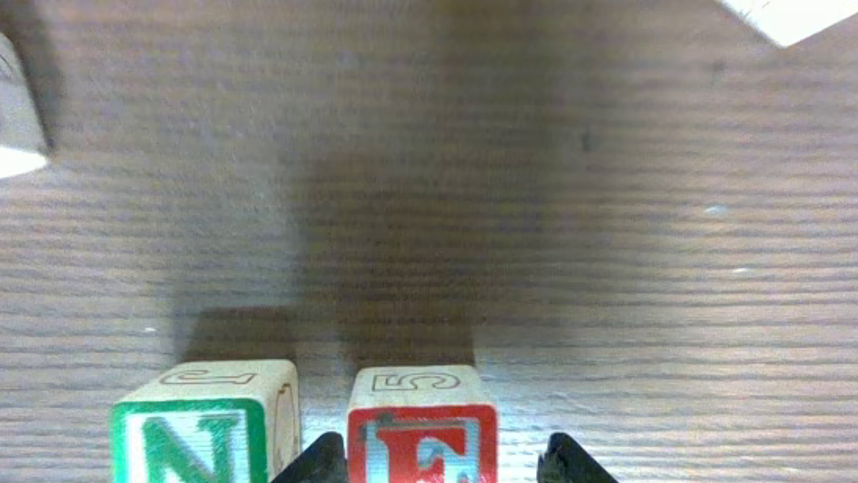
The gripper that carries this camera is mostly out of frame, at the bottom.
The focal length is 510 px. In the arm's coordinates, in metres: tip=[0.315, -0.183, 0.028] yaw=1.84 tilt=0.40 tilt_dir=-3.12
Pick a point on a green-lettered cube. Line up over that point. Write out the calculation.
Green-lettered cube: pixel (207, 424)
Going straight down, the gripper lands at: (432, 450)
Gap right in the picture ~ -0.044 m
Gap up in the picture ~ 0.006 m
Picture right, in the arm's axes = (cos(yaw), sin(yaw)) = (cos(1.84), sin(1.84)) = (-0.266, 0.964)
Picture up, in the arm's axes = (-sin(yaw), cos(yaw)) = (-0.964, -0.266)
Move = gap right * picture right + gap up * picture up = -0.044 * (-0.266, 0.964) + 0.006 * (-0.964, -0.266) = (0.006, -0.044) m
Target = tip + move = (0.315, -0.183) + (0.006, -0.044) = (0.321, -0.227) m
Distance to move = sqrt(0.006**2 + (-0.044)**2) = 0.044 m
Lined up to begin with (within 0.02 m)? 0.044 >= 0.02, so no
